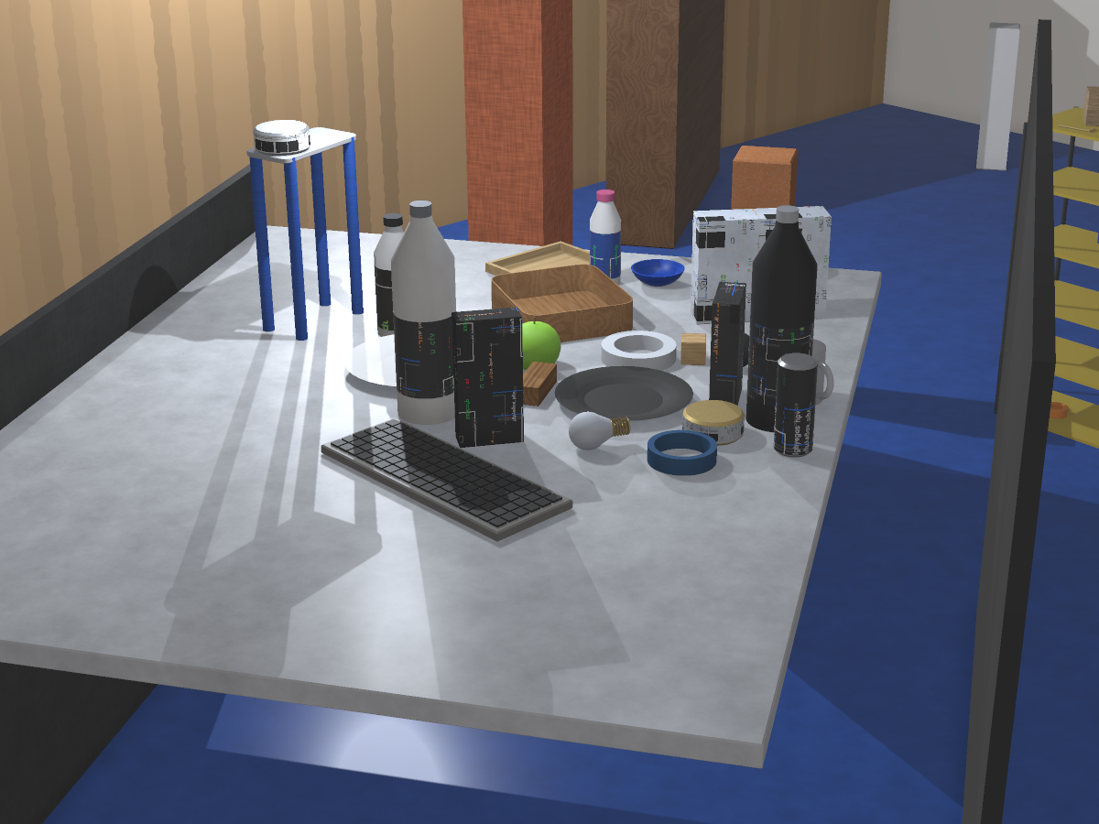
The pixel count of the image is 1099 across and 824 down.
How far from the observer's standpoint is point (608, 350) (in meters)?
2.699

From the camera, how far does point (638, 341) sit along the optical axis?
276.0 cm

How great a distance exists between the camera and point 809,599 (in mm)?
3339

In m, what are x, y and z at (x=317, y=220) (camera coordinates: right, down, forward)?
(-0.377, -0.311, 2.889)

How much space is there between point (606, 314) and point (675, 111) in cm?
234.5

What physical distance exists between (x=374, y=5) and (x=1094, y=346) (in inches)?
85.18

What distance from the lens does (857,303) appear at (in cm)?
294.3

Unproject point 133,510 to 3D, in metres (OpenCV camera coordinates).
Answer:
(-0.532, 0.126, 2.276)

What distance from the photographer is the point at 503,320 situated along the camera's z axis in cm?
237.8

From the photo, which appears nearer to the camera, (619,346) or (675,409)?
(675,409)

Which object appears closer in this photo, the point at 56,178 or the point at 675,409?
the point at 675,409

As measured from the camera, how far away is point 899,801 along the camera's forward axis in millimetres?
2767

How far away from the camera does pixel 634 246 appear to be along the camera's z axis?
521.9 centimetres

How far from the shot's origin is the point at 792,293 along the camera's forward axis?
7.860ft

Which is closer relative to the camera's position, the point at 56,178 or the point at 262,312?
the point at 262,312

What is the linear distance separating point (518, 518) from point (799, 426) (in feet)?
1.391

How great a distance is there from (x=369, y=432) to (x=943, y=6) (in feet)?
14.931
